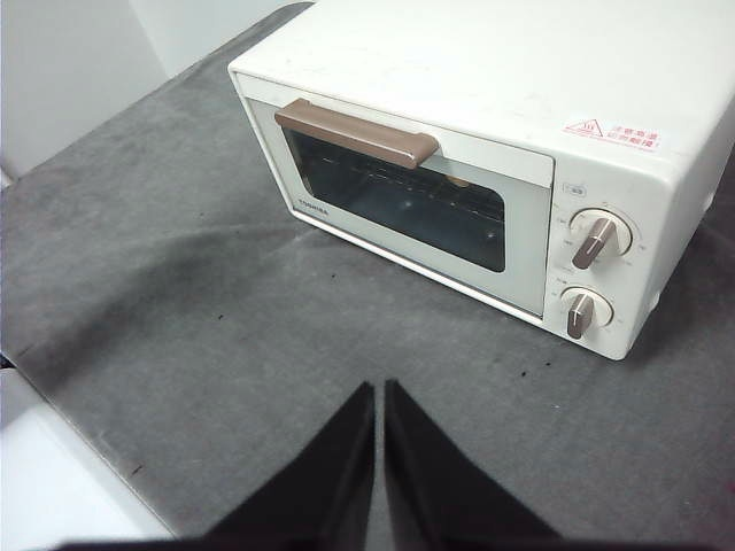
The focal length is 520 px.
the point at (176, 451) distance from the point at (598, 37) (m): 0.46
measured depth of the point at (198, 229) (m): 0.62
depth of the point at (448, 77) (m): 0.36
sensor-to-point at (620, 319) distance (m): 0.35
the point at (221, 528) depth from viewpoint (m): 0.07
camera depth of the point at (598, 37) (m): 0.36
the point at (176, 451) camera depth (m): 0.44
